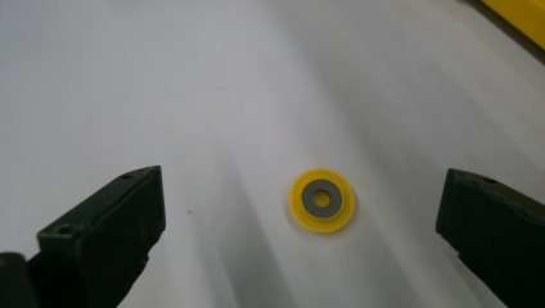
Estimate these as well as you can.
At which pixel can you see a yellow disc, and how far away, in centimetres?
[321, 199], 13.1 centimetres
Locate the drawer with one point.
I don't see the drawer anywhere in the frame.
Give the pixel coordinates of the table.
[193, 77]
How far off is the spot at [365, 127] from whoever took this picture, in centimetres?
The camera is 14.7 centimetres from the spot at [365, 127].
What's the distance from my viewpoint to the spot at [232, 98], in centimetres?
The depth is 16.1 centimetres.
